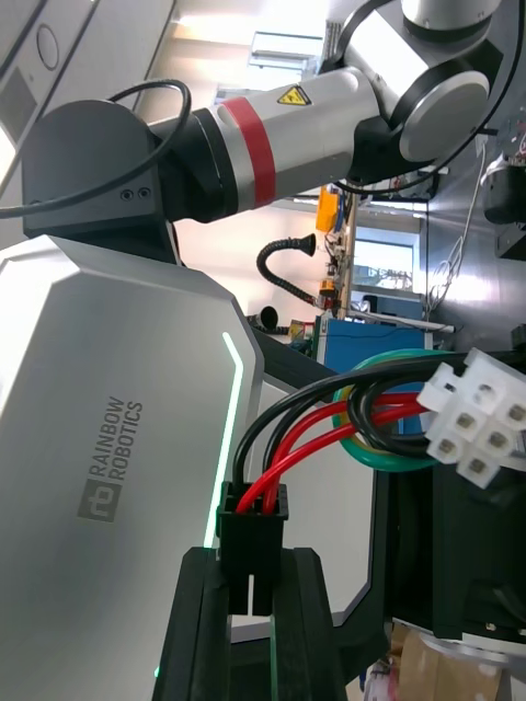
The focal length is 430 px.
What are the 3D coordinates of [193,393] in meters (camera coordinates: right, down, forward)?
(-0.034, 0.022, 0.228)

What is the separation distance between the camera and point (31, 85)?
100.92 inches

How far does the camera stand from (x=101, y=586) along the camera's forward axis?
0.609ft

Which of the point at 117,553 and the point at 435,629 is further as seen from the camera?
the point at 435,629

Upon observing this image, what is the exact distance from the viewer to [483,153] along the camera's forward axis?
244.8 cm

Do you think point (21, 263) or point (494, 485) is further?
point (494, 485)

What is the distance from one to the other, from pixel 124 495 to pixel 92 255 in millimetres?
138

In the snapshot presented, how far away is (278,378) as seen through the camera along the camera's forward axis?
27.0cm

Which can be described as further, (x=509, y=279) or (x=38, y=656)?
(x=509, y=279)

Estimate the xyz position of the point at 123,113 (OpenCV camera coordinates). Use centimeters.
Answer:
(-9.9, -17.6, 31.5)

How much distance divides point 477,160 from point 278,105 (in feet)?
9.340

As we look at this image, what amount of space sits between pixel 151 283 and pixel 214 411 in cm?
7.9

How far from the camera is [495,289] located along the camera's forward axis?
7.246 feet

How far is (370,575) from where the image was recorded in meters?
0.254

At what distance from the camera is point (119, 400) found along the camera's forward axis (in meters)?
0.212

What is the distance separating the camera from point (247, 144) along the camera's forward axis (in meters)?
0.336

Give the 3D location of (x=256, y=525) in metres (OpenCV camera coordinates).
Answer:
(0.000, 0.036, 0.089)

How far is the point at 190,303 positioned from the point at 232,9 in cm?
508.8

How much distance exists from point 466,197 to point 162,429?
307.0 centimetres

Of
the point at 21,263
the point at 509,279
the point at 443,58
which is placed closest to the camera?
the point at 21,263

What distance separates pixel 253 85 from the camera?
414.5 cm

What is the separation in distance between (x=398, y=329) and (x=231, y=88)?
300.3 centimetres

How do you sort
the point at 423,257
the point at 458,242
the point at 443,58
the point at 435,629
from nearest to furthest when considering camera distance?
the point at 435,629, the point at 443,58, the point at 458,242, the point at 423,257
